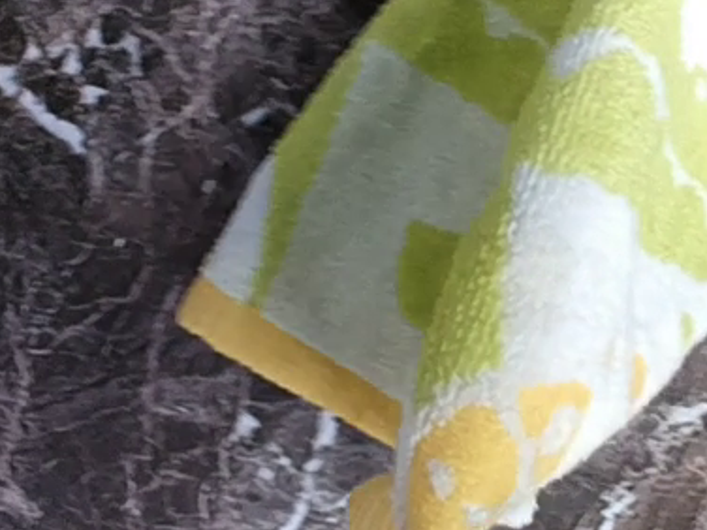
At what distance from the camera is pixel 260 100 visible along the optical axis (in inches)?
6.73

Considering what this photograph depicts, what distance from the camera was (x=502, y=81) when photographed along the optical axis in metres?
0.163

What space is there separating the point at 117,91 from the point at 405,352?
11.0 centimetres

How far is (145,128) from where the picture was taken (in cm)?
17.2

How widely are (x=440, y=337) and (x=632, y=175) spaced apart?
0.147ft

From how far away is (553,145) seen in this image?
0.316 ft

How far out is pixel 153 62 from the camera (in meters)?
0.167

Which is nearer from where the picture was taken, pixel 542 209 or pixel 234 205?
pixel 542 209

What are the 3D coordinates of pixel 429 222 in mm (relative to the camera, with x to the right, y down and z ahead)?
(21, -11, 174)

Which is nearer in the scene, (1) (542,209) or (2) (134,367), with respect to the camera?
(1) (542,209)

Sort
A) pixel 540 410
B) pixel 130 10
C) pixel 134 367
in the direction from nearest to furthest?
pixel 540 410
pixel 130 10
pixel 134 367

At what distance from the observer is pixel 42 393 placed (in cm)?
19.3

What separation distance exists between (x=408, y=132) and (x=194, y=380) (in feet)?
0.323

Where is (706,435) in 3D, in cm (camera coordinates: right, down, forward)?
(12.7, 6.5, 20.7)

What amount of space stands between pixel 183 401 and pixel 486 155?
0.117 metres

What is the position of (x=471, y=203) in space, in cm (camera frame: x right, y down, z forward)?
(3.2, -1.7, 17.3)

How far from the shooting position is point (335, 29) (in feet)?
0.546

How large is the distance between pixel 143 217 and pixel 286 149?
49 mm

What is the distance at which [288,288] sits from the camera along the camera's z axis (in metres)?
0.169

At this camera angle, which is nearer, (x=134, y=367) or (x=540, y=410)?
(x=540, y=410)

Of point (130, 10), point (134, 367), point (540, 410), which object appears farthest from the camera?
point (134, 367)

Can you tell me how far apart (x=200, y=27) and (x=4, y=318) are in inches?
4.30

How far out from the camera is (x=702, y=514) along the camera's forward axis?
0.714ft
